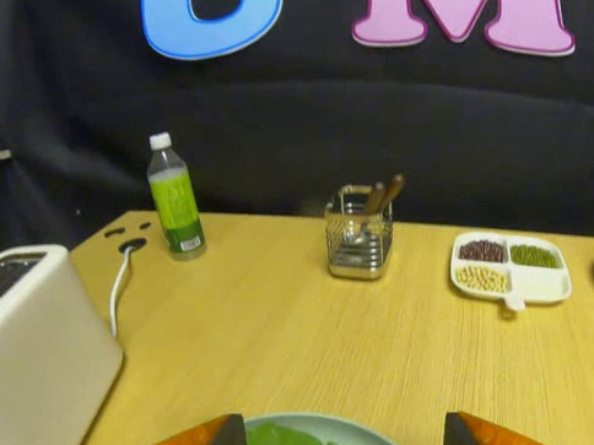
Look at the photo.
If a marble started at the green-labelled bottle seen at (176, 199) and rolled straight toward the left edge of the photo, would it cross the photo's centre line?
no
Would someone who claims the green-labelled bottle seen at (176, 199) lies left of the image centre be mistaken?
no
